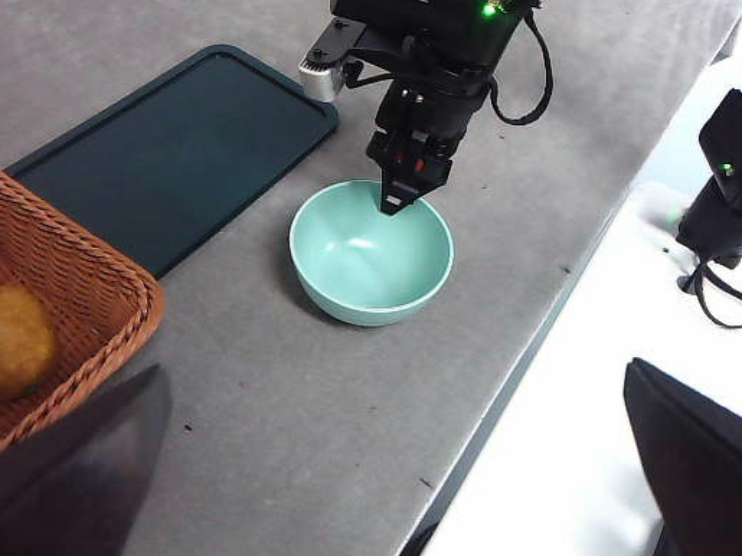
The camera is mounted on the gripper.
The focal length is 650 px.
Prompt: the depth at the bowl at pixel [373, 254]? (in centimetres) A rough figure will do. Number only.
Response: 52

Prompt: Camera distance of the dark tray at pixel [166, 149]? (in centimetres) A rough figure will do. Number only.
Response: 57

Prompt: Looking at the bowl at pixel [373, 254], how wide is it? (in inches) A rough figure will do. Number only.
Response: 5

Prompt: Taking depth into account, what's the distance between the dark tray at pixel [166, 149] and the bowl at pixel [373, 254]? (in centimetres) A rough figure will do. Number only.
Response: 21

